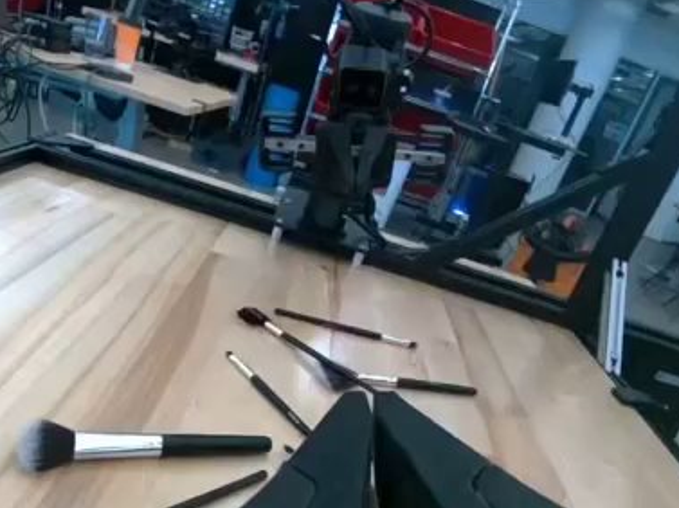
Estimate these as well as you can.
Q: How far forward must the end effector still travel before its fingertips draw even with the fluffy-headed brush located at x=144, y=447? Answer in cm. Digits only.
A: 18.5
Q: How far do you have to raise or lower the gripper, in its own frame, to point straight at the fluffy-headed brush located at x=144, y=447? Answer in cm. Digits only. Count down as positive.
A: 12.2
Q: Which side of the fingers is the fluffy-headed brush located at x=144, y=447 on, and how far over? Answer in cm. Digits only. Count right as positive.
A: -10.9
